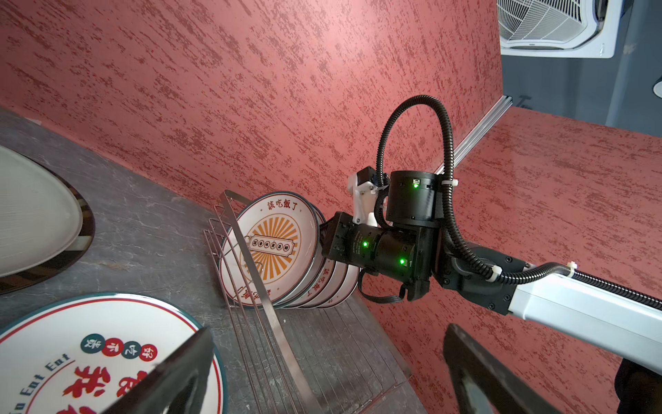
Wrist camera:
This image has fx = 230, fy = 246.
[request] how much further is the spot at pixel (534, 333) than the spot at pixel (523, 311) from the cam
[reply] 38.8 cm
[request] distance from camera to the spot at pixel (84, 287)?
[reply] 26.3 cm
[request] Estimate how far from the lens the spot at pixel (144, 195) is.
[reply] 45.1 cm
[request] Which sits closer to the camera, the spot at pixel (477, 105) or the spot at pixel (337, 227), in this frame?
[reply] The spot at pixel (337, 227)
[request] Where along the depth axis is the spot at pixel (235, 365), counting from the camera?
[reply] 32.6 cm
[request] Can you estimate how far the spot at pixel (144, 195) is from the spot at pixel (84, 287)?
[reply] 23.0 cm
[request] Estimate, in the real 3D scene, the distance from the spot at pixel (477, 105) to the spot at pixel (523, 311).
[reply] 86.0 cm
